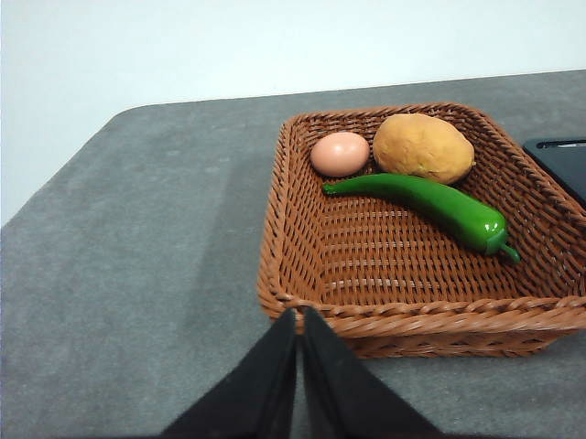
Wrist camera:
How wide is the pale pink fruit at pixel <341, 154> from the gripper's point of view? No need to be exact.
=> 57mm
How far is the orange round fruit at pixel <423, 146> away from the green pepper at pixel <430, 207>? No need to be exact.
=> 63mm
Out of the green pepper and the pale pink fruit at pixel <341, 154>, which is closer in?
=> the green pepper
